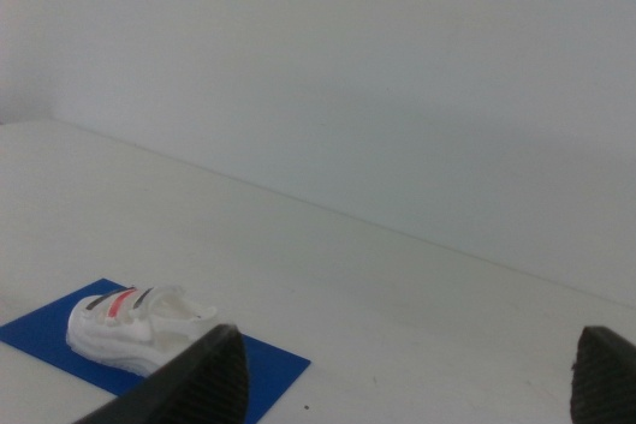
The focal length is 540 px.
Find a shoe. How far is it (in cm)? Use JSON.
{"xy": [130, 324], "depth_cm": 35.5}
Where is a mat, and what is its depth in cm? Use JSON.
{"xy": [271, 368], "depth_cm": 39.8}
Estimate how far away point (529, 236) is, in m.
0.642
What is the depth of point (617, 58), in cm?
56.0
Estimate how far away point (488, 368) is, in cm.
45.7
